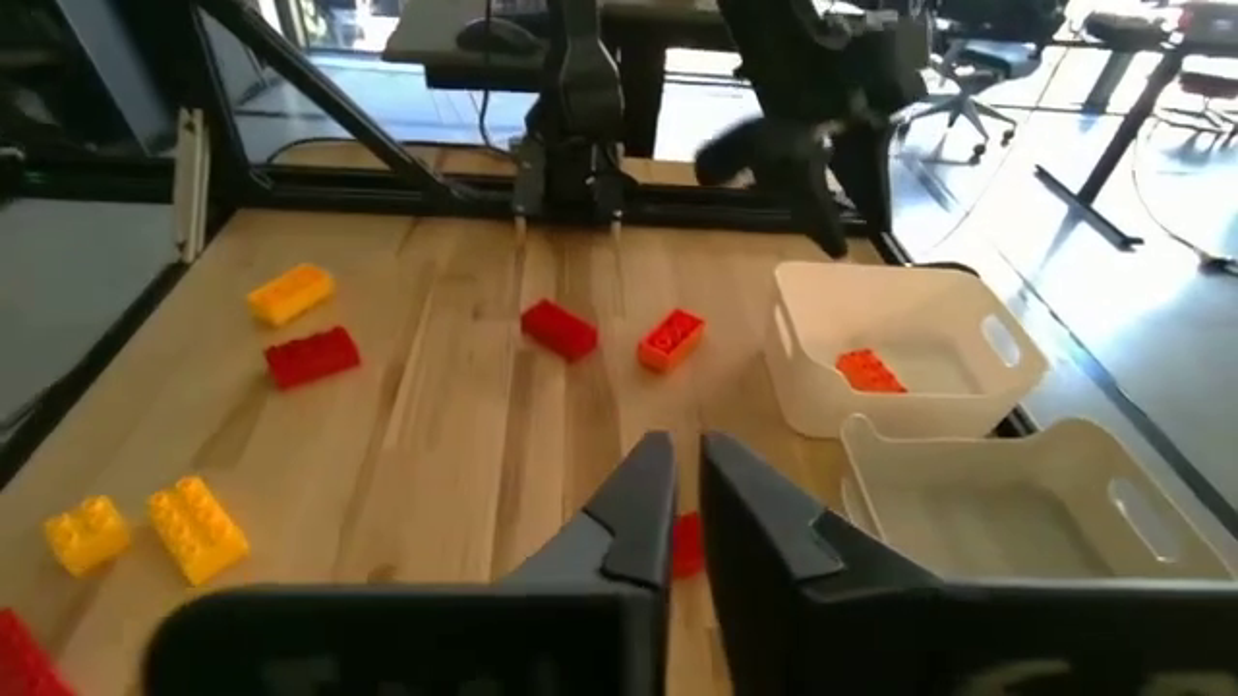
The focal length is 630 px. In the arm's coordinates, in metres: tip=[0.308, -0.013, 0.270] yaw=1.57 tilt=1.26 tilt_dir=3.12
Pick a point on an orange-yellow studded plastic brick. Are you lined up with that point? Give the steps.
Orange-yellow studded plastic brick: at (200, 532)
Going straight down, the gripper lands: below the image
Error right in the image ≈ -0.246 m
Error up in the image ≈ 0.147 m
Image right, in the arm's axes = (cos(yaw), sin(yaw)) = (cos(1.57), sin(1.57)) = (0.001, 1.000)
Image up, in the arm's axes = (-sin(yaw), cos(yaw)) = (-1.000, 0.001)
Move = error right · image right + error up · image up = -0.246 · (0.001, 1.000) + 0.147 · (-1.000, 0.001) = (-0.147, -0.246) m
Goal = tip + move = (0.308, -0.013) + (-0.147, -0.246) = (0.161, -0.259) m
Distance to move = √((-0.147)² + (-0.246)²) = 0.287 m
Lined up (within 0.02 m)? 0.287 ≥ 0.02, so no
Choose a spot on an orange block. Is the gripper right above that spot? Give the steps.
Orange block: at (672, 339)
Going straight down, the gripper lands: below the image
Error right in the image ≈ 0.045 m
Error up in the image ≈ 0.363 m
Image right, in the arm's axes = (cos(yaw), sin(yaw)) = (cos(1.57), sin(1.57)) = (0.001, 1.000)
Image up, in the arm's axes = (-sin(yaw), cos(yaw)) = (-1.000, 0.001)
Move = error right · image right + error up · image up = 0.045 · (0.001, 1.000) + 0.363 · (-1.000, 0.001) = (-0.363, 0.045) m
Goal = tip + move = (0.308, -0.013) + (-0.363, 0.045) = (-0.055, 0.032) m
Distance to move = √((-0.363)² + 0.045²) = 0.366 m
Lined up (within 0.02 m)? 0.366 ≥ 0.02, so no
